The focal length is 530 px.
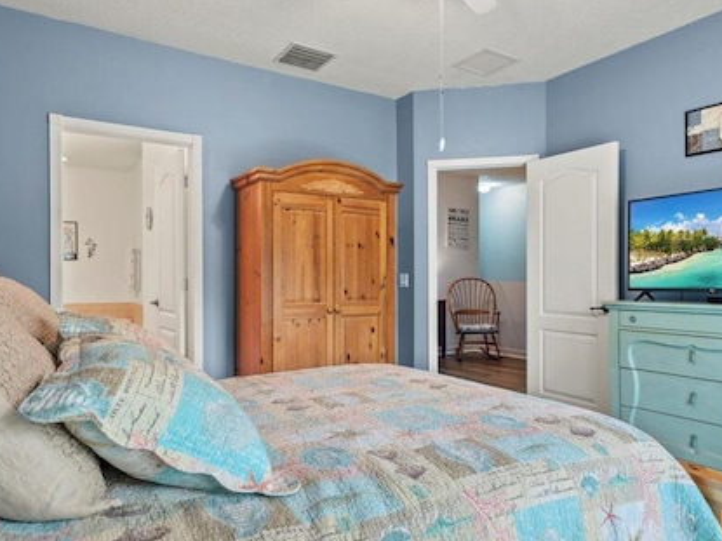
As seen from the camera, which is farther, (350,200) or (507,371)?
(507,371)

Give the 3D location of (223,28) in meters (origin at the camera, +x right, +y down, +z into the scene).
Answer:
(-0.84, -1.49, 3.34)

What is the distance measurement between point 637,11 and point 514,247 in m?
4.79

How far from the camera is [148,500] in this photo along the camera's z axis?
0.94m

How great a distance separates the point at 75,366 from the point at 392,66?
3473 mm

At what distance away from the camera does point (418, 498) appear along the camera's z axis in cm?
100

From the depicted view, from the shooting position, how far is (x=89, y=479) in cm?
90

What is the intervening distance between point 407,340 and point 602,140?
2.12 meters

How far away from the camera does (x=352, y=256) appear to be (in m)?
3.74

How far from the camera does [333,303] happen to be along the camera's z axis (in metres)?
3.65

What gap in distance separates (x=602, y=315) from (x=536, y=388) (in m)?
0.80

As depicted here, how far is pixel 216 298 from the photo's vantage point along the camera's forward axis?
3.76 metres

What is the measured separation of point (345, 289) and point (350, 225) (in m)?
0.46

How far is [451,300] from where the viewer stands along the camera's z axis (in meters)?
7.60

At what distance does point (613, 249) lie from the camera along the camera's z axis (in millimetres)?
3524

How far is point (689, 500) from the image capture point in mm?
1223

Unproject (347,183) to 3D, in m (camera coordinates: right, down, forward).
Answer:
(-0.09, -0.60, 3.73)

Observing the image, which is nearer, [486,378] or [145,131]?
[145,131]

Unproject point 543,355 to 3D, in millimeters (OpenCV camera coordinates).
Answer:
(1396, 653, 3969)

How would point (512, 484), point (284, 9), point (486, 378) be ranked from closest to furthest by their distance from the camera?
1. point (512, 484)
2. point (284, 9)
3. point (486, 378)

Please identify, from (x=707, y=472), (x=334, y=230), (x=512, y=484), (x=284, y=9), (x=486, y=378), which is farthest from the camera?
(x=486, y=378)

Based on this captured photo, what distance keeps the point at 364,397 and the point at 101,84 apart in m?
2.78
